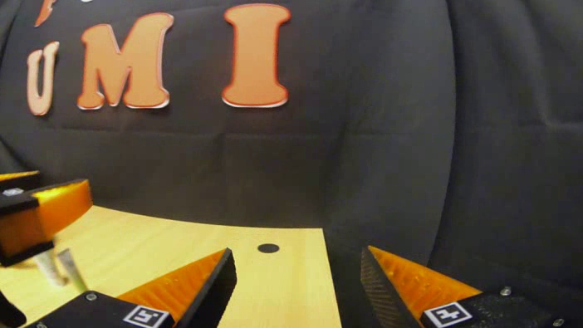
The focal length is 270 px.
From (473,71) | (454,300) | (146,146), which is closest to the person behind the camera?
(454,300)

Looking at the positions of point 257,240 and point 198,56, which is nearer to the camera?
point 198,56

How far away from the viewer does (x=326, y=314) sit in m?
0.384

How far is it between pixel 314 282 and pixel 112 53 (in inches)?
34.14

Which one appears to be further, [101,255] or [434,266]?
[434,266]

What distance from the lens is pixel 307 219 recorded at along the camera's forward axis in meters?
0.768

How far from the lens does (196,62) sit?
0.621m

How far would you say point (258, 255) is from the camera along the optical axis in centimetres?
60.9

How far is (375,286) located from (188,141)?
2.179 feet

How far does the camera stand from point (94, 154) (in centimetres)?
70.4

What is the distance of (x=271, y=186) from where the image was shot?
0.728 meters

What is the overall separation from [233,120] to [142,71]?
0.317m

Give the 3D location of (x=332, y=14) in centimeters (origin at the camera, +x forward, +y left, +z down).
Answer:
(58.1, -10.6, -43.1)

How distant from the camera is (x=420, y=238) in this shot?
0.645 m

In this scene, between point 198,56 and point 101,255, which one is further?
point 198,56

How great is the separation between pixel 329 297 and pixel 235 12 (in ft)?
2.517

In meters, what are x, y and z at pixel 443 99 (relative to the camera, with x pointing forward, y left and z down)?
(0.556, -0.368, -0.168)

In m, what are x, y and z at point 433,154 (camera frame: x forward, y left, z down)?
(0.592, -0.346, -0.017)

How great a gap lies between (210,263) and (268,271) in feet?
1.486

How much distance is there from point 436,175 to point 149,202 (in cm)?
82.8

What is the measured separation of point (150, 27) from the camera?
591 millimetres

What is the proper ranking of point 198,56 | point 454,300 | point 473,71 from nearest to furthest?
1. point 454,300
2. point 473,71
3. point 198,56

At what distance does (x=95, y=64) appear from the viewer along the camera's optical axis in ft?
2.011
